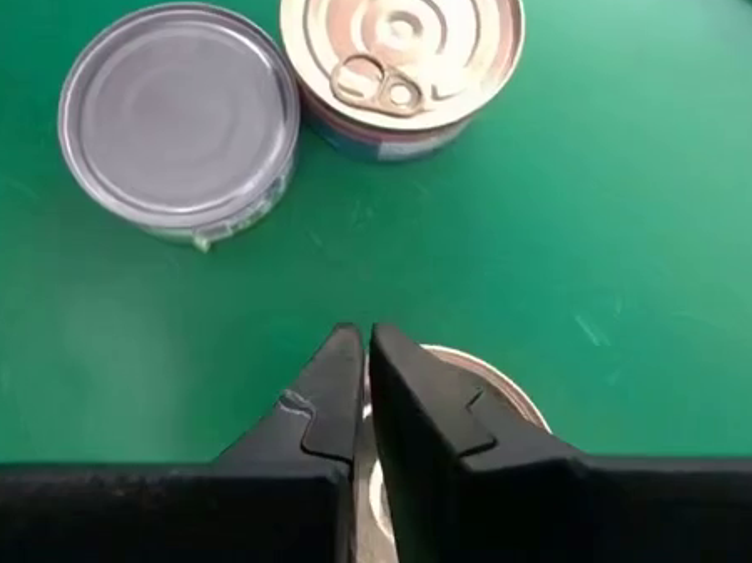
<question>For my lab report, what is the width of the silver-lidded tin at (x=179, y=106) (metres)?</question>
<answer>To fit around the silver-lidded tin at (x=179, y=106), the fingers should spread 0.086 metres.</answer>
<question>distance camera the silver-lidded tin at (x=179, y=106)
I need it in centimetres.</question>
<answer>The silver-lidded tin at (x=179, y=106) is at a depth of 19.9 centimetres.</answer>
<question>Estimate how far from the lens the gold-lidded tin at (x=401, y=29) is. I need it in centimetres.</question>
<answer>The camera is separated from the gold-lidded tin at (x=401, y=29) by 19.6 centimetres.</answer>
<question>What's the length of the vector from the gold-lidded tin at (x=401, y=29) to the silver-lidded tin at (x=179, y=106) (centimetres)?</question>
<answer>The gold-lidded tin at (x=401, y=29) and the silver-lidded tin at (x=179, y=106) are 8.5 centimetres apart.</answer>
